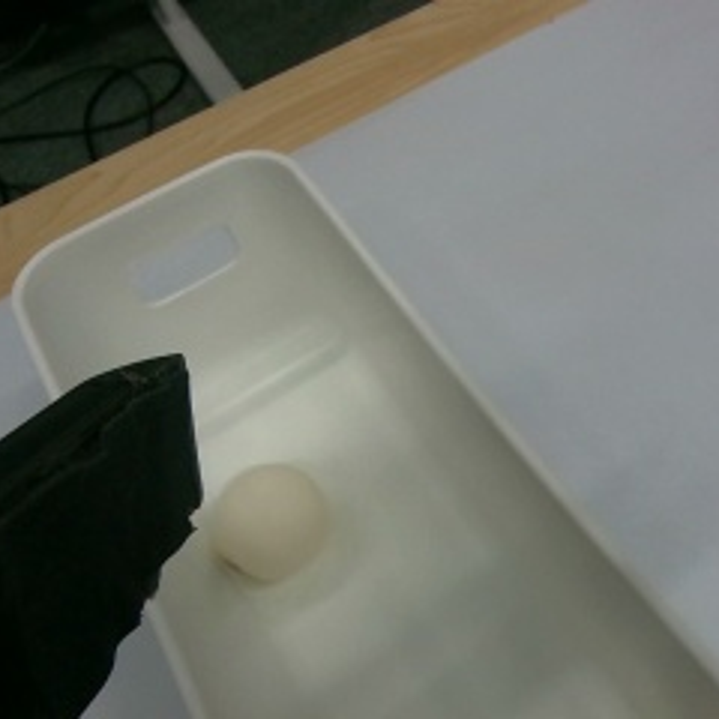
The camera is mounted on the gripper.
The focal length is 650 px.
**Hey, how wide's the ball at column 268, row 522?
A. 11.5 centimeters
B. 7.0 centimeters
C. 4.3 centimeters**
C.

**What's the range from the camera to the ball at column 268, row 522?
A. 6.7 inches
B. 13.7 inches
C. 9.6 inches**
C.

